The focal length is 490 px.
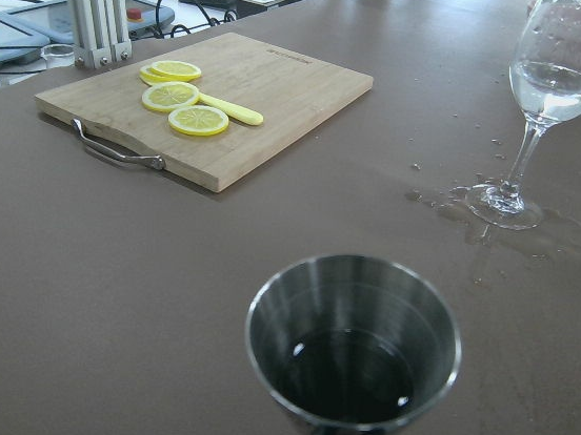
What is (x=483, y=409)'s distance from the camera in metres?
0.281

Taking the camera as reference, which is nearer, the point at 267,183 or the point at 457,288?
the point at 457,288

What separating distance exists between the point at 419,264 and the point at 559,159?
0.931 ft

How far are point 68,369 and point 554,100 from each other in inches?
14.57

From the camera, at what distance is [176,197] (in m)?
0.419

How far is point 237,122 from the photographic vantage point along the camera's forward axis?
0.501 m

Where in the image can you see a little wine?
(340, 379)

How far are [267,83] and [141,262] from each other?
1.042 feet

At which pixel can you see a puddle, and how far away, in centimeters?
(464,206), 45.0 centimeters

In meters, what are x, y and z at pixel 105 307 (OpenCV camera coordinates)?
(-0.118, 0.057, 0.317)

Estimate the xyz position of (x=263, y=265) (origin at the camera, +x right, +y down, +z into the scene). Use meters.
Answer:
(-0.020, 0.035, 0.361)

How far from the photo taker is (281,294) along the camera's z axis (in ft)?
0.584

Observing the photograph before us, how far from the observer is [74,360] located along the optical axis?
283mm

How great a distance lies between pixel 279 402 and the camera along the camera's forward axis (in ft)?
0.472

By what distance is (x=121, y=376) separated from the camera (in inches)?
10.95

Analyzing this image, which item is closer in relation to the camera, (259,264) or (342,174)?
(259,264)

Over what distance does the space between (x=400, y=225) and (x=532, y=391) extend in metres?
0.166

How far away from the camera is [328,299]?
0.188 metres

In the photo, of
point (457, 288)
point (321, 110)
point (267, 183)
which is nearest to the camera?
point (457, 288)
